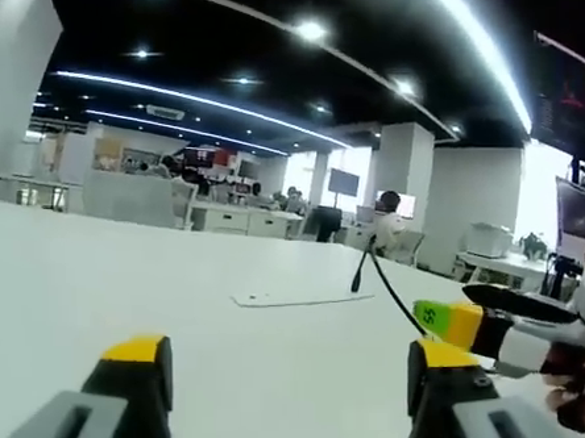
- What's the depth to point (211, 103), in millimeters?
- 4632 mm
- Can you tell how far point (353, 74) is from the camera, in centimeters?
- 359.1 cm
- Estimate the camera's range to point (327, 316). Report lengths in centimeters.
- 41.9 cm
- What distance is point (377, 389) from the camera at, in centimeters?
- 23.5 cm
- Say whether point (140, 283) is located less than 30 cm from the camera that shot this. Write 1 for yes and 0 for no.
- 0
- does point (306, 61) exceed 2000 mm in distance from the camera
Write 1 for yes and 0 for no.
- 1
